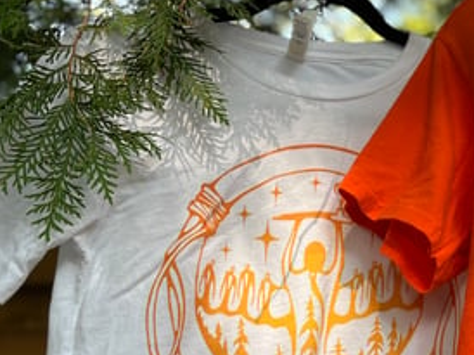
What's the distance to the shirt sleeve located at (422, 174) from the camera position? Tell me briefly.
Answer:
I'd estimate 4.3 feet.
